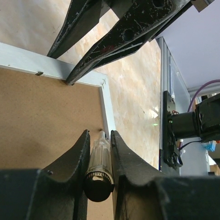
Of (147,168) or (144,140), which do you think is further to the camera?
(144,140)

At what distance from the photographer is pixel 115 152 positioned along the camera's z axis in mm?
106

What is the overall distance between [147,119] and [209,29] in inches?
15.76

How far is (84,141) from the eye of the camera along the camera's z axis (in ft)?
0.402

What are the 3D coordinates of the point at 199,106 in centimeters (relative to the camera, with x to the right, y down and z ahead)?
(20.2, -0.8, 45.9)

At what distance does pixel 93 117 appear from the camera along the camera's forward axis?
0.719 ft

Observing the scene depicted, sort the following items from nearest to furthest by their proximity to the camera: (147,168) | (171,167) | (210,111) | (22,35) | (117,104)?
(147,168) → (22,35) → (117,104) → (210,111) → (171,167)

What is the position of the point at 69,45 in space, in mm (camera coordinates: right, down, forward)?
(-38, -60, 183)

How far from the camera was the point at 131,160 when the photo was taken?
94 mm

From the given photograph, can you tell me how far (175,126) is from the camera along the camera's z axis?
476mm

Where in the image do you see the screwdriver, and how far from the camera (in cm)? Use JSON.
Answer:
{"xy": [99, 160], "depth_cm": 10.3}

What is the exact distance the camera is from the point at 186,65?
744 millimetres

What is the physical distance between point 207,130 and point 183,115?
6.4 cm

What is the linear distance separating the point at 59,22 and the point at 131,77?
0.187 metres

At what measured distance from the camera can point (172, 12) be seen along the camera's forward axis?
0.111 m

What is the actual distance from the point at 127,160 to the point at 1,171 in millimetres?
66

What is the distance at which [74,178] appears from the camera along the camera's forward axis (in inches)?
3.00

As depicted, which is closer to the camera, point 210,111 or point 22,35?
point 22,35
